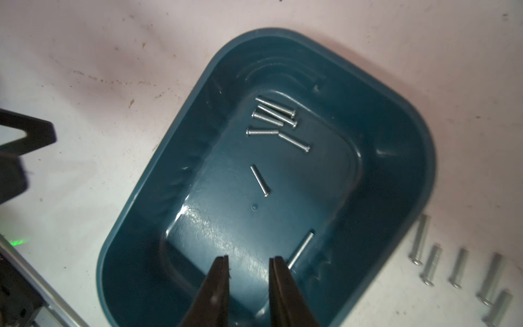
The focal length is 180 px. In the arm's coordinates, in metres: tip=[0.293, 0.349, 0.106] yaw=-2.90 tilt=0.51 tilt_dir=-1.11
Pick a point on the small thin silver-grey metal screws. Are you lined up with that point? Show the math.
Small thin silver-grey metal screws: at (267, 118)
Spot straight below the gripper: (267, 220)
Error right in the picture ≈ 0.000 m
Error up in the picture ≈ 0.096 m
Picture right, in the arm's axes = (cos(yaw), sin(yaw)) = (cos(-2.90), sin(-2.90)) = (-0.971, -0.239)
Picture up, in the arm's axes = (-sin(yaw), cos(yaw)) = (0.239, -0.971)
Move = error right * picture right + error up * picture up = 0.000 * (-0.971, -0.239) + 0.096 * (0.239, -0.971) = (0.023, -0.093) m
New position = tip + move = (0.293, 0.349) + (0.023, -0.093) = (0.316, 0.256) m
Length of the move = sqrt(0.023^2 + (-0.093)^2) = 0.096 m
Lined up (within 0.02 m)? 0.096 >= 0.02, so no
